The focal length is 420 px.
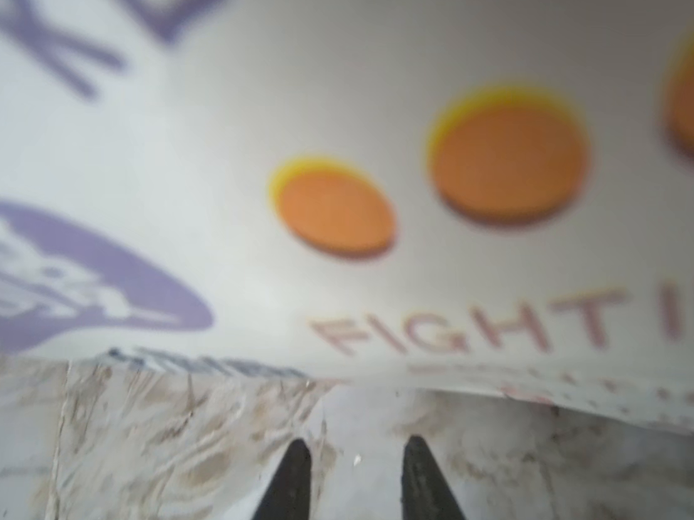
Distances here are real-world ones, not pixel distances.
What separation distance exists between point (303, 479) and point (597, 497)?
0.282ft

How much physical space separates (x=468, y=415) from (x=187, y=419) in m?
0.133

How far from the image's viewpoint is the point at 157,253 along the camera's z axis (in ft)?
0.174

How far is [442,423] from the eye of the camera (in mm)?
147

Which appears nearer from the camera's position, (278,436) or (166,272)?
(166,272)

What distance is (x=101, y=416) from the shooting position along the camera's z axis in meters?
0.241

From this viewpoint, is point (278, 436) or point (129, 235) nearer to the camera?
point (129, 235)

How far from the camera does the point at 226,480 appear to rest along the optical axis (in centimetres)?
18.2

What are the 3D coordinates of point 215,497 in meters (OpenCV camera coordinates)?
(-0.053, 0.089, 0.181)

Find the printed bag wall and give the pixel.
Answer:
(414, 106)

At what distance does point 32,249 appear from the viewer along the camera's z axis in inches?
2.10

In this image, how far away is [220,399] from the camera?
0.661ft

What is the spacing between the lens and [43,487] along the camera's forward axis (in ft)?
0.789

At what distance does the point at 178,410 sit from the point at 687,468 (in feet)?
0.648

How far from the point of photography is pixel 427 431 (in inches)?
5.84

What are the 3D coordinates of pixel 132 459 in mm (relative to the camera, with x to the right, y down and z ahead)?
(-103, 89, 215)

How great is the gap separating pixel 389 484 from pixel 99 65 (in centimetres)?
14.5

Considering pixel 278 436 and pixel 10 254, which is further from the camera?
pixel 278 436
